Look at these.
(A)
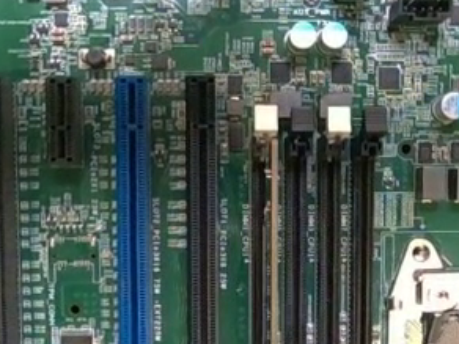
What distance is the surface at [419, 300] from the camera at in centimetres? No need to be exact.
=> 19 centimeters.
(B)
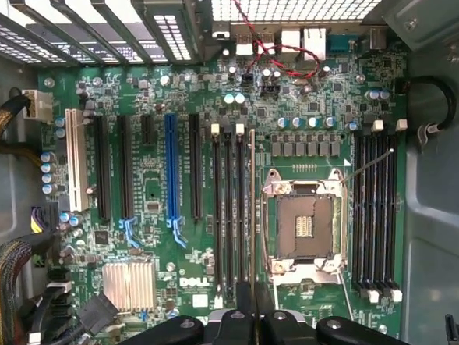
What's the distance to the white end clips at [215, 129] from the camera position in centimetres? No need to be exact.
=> 25 centimeters.
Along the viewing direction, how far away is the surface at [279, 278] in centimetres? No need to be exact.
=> 27 centimeters.
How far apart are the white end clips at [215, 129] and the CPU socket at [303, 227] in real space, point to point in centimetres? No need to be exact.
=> 12 centimeters.
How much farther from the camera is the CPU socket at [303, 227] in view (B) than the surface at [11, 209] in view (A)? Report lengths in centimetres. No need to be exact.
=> 9 centimeters.
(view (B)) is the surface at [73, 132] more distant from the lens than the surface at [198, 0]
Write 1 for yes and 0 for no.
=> 1
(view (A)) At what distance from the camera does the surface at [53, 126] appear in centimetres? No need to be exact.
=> 18 centimeters.
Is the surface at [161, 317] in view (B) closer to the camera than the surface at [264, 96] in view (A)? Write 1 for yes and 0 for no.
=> 0
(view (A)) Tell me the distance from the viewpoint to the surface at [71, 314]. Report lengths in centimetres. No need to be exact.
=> 19 centimeters.
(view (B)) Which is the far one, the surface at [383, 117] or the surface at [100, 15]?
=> The surface at [383, 117].
